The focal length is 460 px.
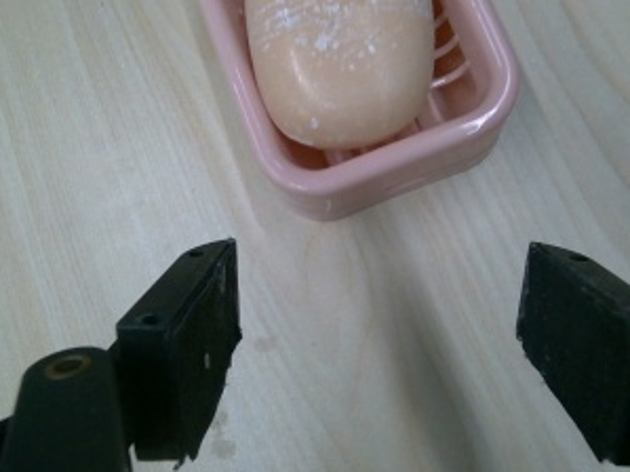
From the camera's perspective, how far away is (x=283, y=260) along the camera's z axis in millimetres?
169

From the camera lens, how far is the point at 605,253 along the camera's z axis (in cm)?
15.4

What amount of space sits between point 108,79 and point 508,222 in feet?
0.55

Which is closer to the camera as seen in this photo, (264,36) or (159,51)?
(264,36)

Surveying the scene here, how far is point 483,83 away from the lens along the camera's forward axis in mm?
138

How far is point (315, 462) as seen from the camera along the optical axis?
0.522 ft

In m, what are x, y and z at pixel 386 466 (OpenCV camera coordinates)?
(0.025, 0.079, 0.156)

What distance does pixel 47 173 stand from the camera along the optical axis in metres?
0.19

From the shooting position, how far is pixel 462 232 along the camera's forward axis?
6.37 inches

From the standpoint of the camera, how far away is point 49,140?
0.622 feet

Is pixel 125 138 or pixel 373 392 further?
pixel 125 138

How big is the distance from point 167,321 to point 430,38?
112mm

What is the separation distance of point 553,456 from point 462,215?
0.282ft

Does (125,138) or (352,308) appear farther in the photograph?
(125,138)

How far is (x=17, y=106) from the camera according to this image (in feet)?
0.64

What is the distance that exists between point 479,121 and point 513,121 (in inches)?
1.64

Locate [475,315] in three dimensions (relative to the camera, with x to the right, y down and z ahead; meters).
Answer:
(0.056, 0.028, 0.158)

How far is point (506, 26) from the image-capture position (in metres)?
0.17

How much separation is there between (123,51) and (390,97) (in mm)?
122

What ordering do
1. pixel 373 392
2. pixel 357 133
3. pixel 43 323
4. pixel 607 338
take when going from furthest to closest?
pixel 43 323 → pixel 373 392 → pixel 357 133 → pixel 607 338

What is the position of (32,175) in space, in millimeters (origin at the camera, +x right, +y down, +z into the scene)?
(-114, -24, 188)

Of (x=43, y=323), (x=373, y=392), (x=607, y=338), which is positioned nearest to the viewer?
(x=607, y=338)

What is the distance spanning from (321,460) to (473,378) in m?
0.06
